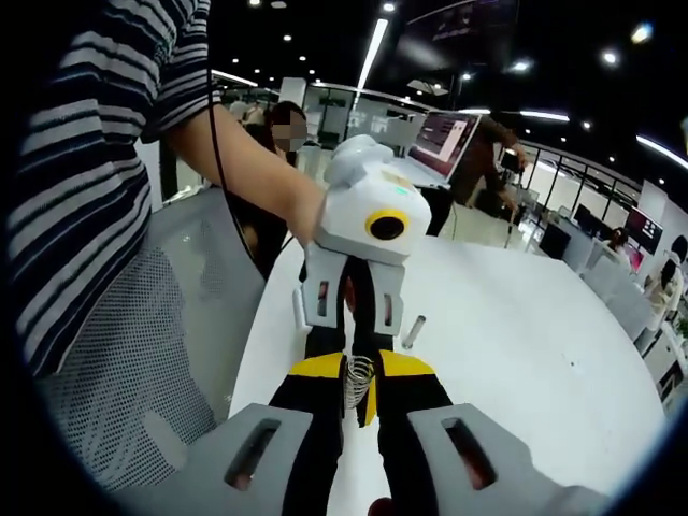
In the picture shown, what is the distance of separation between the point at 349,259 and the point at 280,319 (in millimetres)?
180

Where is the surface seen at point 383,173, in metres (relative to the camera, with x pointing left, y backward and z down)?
(-0.020, -0.146, -0.055)

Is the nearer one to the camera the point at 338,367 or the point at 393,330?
the point at 338,367

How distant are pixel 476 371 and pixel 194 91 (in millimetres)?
536

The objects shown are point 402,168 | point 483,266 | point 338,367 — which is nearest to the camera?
point 338,367

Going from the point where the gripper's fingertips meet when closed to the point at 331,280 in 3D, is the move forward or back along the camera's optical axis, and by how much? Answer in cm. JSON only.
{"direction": "forward", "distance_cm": 3.9}

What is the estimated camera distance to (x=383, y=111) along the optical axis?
4.855 metres

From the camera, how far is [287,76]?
4347 millimetres

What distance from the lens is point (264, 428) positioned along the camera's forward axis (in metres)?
0.049

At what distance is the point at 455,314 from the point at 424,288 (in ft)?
0.267

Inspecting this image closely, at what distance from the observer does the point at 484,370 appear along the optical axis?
0.873 feet

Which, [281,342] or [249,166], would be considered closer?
[249,166]

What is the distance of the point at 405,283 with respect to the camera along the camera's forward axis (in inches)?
16.99

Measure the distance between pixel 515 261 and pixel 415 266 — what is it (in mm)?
433

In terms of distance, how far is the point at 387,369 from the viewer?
8.6cm

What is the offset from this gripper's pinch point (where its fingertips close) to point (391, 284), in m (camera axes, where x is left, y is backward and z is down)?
(-0.027, -0.057, -0.038)

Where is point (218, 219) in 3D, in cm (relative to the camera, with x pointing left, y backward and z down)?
(18.0, -26.4, -4.7)

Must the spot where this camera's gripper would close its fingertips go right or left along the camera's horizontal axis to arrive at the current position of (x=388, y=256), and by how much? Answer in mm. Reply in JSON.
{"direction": "right", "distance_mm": 23}

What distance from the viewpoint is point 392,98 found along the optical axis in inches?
184.37

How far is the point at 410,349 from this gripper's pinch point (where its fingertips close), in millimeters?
197

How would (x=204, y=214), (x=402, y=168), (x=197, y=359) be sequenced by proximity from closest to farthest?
(x=197, y=359)
(x=204, y=214)
(x=402, y=168)

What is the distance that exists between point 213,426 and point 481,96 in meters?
6.358

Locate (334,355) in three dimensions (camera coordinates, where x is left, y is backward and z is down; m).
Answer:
(0.009, -0.104, 0.049)

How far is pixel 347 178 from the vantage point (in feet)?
0.489

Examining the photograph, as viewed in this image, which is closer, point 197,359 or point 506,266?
point 197,359

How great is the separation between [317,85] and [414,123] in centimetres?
265.1

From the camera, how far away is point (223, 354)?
0.228 metres
